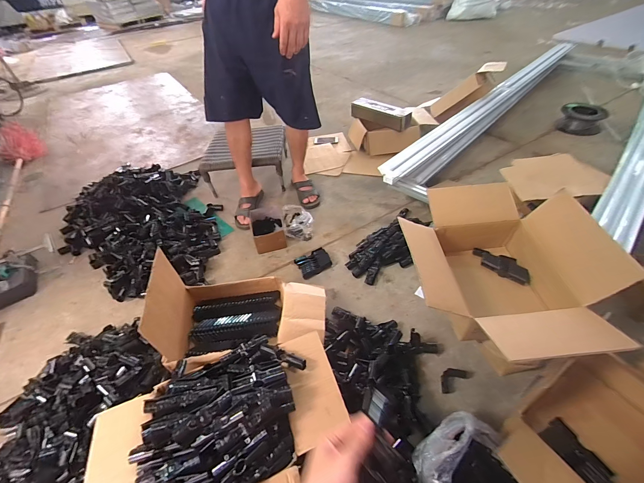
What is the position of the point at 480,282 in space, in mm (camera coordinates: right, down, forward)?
(492, 127, 923)

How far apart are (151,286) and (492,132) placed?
2.108 metres

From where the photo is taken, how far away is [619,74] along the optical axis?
1.631 metres

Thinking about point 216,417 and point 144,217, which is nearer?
point 216,417

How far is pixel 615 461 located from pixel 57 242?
2.117m

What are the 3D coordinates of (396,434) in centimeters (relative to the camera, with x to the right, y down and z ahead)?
(17.4, 45.2, 69.5)

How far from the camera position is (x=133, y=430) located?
67.8cm

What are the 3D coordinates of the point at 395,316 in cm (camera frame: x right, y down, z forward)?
(25.5, 25.8, 102.3)

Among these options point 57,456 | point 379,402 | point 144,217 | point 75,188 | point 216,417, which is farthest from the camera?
point 75,188

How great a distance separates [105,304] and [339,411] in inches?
38.80

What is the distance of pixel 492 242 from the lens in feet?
3.445

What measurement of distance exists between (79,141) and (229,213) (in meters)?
1.641

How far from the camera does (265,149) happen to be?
5.061 ft

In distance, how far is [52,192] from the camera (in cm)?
171.6

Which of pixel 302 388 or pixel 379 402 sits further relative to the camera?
pixel 302 388

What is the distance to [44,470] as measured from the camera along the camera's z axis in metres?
0.727

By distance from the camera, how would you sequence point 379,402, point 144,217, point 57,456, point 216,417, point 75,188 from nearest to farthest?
1. point 379,402
2. point 216,417
3. point 57,456
4. point 144,217
5. point 75,188

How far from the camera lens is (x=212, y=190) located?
1.580 m

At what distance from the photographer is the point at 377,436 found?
0.379m

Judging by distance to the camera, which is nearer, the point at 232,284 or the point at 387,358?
the point at 387,358

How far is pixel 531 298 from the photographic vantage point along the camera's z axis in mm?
875

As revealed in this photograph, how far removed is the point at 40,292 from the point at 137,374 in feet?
2.306

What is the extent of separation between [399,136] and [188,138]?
4.768 ft
